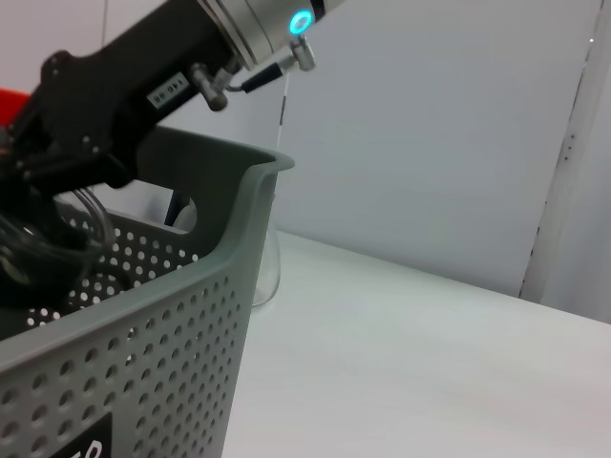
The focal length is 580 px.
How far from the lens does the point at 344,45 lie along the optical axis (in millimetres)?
843

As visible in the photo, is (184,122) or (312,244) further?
(312,244)

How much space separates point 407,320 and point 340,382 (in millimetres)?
184

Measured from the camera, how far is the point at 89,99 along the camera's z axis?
301 millimetres

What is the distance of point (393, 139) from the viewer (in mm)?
852

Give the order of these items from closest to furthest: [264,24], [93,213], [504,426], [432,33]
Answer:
1. [264,24]
2. [93,213]
3. [504,426]
4. [432,33]

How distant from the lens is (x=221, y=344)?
0.28m

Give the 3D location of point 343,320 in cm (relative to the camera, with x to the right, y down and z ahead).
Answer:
(4.6, 9.3, 61.8)

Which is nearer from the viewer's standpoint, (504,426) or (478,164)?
(504,426)

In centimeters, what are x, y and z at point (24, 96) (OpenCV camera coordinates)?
(-18.0, -8.9, 38.3)

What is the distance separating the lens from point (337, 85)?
0.86 m

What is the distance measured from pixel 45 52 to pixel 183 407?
0.34m

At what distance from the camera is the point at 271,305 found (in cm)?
62.3

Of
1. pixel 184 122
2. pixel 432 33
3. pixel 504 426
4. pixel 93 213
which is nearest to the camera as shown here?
pixel 93 213

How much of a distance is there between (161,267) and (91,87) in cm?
12.2

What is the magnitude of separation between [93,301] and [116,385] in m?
0.21

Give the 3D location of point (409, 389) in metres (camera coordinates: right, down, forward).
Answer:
(0.093, 0.133, 0.495)

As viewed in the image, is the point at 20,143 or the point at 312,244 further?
the point at 312,244

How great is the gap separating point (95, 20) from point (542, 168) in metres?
0.60

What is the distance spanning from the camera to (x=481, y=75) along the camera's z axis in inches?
31.45

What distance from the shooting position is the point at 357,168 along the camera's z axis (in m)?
0.88

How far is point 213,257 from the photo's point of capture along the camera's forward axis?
0.24m

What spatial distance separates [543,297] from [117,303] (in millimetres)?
781
